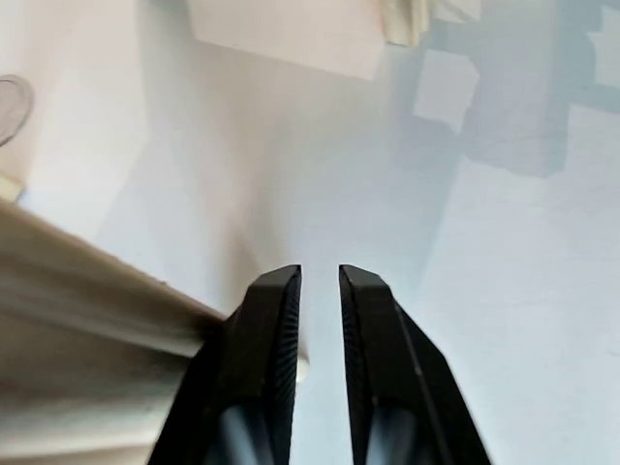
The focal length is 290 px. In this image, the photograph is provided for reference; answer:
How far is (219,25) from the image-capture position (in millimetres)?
178

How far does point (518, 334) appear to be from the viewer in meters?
0.114

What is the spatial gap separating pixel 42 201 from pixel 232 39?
141 millimetres

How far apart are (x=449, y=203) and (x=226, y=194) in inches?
4.17

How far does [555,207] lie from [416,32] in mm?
112

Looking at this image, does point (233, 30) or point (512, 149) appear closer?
point (512, 149)

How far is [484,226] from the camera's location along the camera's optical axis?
0.417 ft

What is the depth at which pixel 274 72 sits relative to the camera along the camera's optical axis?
0.536 ft

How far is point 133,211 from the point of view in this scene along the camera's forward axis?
15.0 cm

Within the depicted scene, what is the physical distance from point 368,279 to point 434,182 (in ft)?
0.268

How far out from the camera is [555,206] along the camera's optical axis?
125mm

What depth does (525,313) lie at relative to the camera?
115 millimetres

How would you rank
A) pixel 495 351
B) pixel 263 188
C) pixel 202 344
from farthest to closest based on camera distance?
pixel 263 188
pixel 495 351
pixel 202 344

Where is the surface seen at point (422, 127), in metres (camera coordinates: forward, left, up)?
(0.144, -0.052, 0.062)

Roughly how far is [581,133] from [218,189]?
172 millimetres

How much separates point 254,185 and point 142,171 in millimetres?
62

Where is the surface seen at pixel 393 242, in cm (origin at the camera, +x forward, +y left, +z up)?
(13.0, -3.4, 0.5)

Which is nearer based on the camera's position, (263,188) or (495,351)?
(495,351)

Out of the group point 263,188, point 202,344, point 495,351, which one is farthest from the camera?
point 263,188

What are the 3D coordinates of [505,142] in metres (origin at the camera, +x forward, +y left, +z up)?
(0.136, -0.087, 0.051)

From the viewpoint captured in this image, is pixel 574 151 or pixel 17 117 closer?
pixel 574 151

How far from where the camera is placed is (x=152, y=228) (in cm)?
14.6

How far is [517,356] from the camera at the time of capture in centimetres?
11.2
